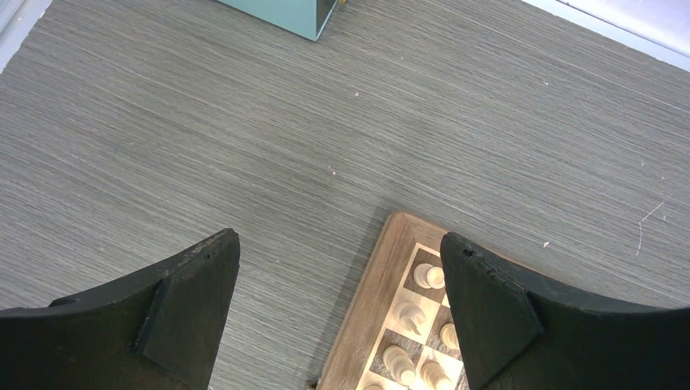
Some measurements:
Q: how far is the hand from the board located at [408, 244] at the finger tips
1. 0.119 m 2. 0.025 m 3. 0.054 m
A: 1
